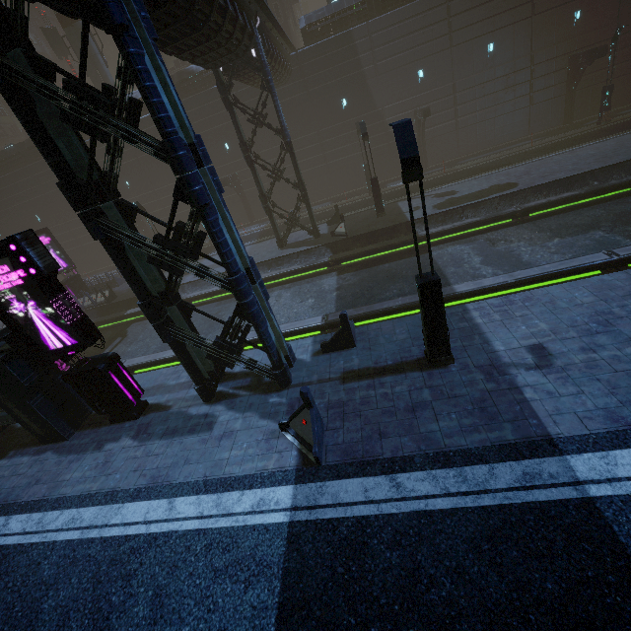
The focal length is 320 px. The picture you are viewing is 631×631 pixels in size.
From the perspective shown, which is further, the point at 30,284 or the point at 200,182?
the point at 30,284

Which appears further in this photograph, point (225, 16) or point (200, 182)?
point (225, 16)

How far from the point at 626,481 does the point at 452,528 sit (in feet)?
9.19

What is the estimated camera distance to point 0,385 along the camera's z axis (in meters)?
9.23

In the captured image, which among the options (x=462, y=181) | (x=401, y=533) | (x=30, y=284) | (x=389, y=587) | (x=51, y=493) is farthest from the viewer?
(x=462, y=181)

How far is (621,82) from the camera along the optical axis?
2594cm

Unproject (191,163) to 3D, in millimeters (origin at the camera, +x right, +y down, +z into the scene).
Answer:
(-2506, -3085, 6391)

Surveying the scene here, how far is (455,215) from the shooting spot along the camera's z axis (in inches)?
711

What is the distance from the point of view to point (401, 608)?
450 centimetres

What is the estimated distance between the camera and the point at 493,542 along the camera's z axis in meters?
4.81

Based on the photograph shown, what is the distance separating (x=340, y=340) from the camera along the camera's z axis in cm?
983

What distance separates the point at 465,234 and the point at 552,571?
15411mm

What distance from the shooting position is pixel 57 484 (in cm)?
879

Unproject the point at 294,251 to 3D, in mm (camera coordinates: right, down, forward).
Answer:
(-1358, -4075, 20219)

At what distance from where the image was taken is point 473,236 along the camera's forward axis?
658 inches

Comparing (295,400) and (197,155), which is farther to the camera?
(295,400)

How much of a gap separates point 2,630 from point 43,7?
95.6m

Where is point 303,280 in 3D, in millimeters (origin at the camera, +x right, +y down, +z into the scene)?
(-729, -2071, 18672)

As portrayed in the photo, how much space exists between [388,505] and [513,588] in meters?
1.98

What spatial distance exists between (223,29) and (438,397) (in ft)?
49.5

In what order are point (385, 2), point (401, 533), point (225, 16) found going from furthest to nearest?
point (385, 2) > point (225, 16) > point (401, 533)

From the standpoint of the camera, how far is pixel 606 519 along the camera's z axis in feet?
15.2

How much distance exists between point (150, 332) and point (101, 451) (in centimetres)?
1069
